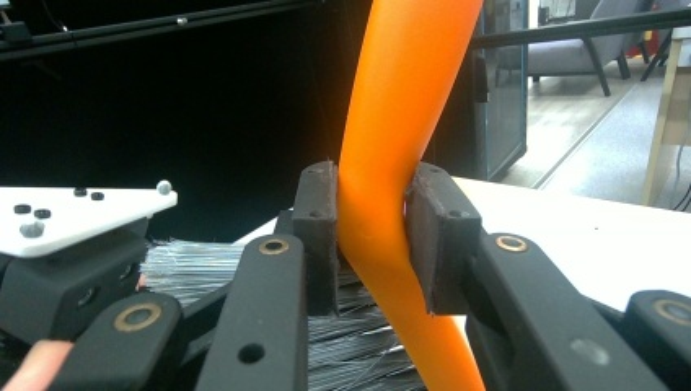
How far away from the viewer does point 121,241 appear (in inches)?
5.81

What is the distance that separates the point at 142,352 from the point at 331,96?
146.0cm

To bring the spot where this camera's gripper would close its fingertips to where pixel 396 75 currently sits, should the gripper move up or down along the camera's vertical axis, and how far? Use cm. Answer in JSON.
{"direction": "up", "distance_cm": 3.3}

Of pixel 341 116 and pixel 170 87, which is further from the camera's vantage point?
pixel 341 116

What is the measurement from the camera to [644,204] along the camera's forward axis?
1.353 metres

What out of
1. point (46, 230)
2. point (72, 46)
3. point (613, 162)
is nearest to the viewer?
point (46, 230)

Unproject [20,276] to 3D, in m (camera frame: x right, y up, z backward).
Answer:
(-0.106, -0.026, -0.115)

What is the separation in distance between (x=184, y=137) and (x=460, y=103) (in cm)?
103.7

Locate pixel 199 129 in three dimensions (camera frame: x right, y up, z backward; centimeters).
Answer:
(-44.6, 20.2, -108.5)

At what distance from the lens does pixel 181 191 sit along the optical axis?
1.077 meters

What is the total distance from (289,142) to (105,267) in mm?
1230

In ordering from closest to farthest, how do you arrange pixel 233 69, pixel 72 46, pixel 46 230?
pixel 46 230, pixel 72 46, pixel 233 69

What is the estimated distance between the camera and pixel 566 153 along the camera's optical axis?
2.081 metres

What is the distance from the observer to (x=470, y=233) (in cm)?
7.5

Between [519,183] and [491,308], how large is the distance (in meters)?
2.019

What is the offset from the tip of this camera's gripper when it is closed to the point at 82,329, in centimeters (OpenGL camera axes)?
(-11.1, -4.6, -2.4)

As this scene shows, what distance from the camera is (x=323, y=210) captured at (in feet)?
0.257

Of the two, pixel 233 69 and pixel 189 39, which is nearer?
pixel 189 39

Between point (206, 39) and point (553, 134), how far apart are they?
2250 mm

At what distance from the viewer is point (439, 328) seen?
0.331 feet

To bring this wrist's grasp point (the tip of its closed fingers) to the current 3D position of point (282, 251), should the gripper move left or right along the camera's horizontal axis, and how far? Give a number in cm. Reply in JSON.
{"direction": "left", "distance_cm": 2.1}

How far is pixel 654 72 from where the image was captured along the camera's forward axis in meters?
3.156

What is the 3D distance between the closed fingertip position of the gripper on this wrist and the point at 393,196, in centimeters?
2.3

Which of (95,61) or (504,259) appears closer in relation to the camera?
(504,259)

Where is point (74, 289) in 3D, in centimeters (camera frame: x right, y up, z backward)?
(-9.7, -3.4, -12.6)

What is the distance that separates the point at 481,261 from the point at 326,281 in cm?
3.3

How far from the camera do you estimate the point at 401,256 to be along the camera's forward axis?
3.81 inches
